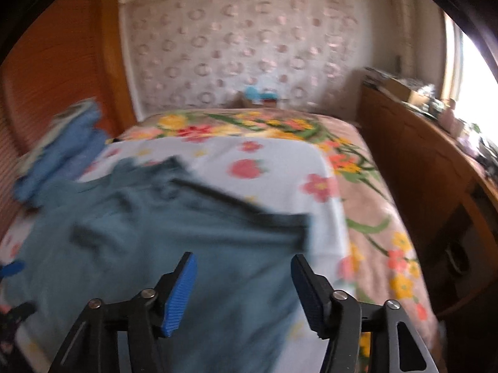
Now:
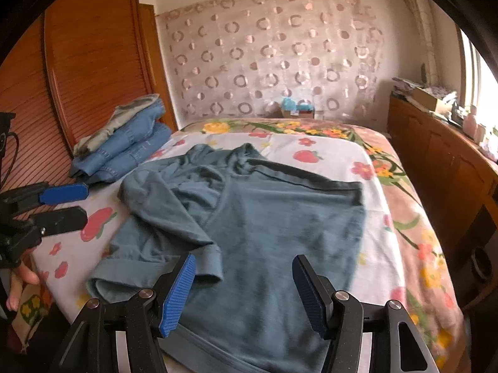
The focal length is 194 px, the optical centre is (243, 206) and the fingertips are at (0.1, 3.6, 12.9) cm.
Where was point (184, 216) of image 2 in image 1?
[87, 266]
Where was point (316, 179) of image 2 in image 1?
[251, 209]
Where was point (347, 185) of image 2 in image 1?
[290, 220]
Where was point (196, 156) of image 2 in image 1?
[118, 176]
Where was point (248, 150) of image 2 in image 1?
[174, 164]
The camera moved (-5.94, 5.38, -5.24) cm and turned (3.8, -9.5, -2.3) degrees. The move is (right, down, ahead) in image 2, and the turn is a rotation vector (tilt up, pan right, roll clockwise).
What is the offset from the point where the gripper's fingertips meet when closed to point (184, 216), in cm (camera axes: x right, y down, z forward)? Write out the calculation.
Same point in image 1: (87, 266)
Lens distortion: too large to triangulate
Depth ≈ 21.7 cm
Right of the camera ≈ -6.8 cm
Down from the camera ≈ 1.2 cm
From the fingertips = (right, down, depth) - fingertips = (-6.8, 1.2, 21.7) - (0.1, 3.6, 12.9) = (-6.9, -2.4, 8.8) cm
Between the fingers? no
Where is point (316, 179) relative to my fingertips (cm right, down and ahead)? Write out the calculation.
Same point in image 1: (251, 209)
Lens distortion: small
Corrected for the turn = (251, 209) rotated by (-3.8, 9.5, 2.3) degrees = (283, 223)
Shift in y = 223 - 179 = 44 px
Pixels from centre = 223 - 206 = 17 px
Depth = (focal length · move down - pixels from centre · move ahead) / shift = (194 · 5.38 - 17 · (-5.24)) / 44 = (1043.72 - (-89.08)) / 44 = 1132.8 / 44 = 25.7 cm
Right of the camera ≈ 10.3 cm
Down from the camera ≈ -3.7 cm
From the fingertips = (right, down, depth) - fingertips = (10.3, -3.7, 25.7) - (0.1, 3.6, 12.9) = (10.2, -7.3, 12.8) cm
Between the fingers? no
